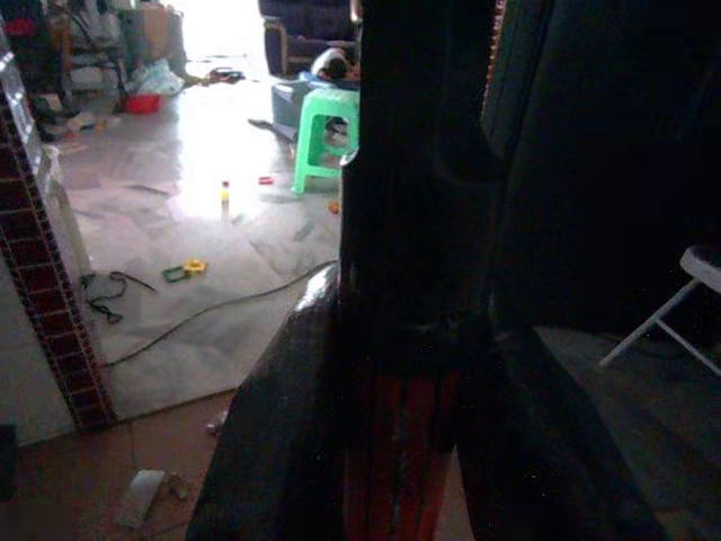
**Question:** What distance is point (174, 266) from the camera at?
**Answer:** Approximately 1492 millimetres

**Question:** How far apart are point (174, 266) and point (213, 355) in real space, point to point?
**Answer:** Approximately 446 millimetres

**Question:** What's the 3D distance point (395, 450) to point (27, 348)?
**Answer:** Approximately 1005 millimetres

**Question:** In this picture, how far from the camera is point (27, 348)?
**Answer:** Approximately 849 millimetres

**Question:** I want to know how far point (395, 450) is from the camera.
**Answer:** Approximately 73 millimetres

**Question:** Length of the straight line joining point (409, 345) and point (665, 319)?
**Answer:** Approximately 1460 millimetres

